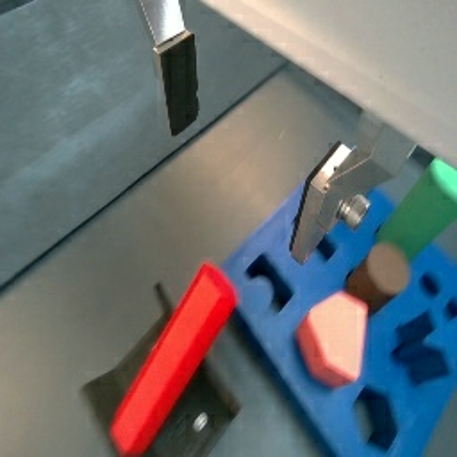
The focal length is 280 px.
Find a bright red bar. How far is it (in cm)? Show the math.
Location: (209, 300)
Endpoints: (153, 351), (191, 374)
Size in pixels = √((191 − 153)² + (374 − 351)²) = 44 px
Actual size ≈ 3.8 cm
Distance from the camera = focal length × actual size ÷ size in pixels = 280 × 3.8 ÷ 44 = 24.2 cm
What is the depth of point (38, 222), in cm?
35.3
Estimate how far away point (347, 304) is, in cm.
25.4
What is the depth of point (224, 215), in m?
0.401
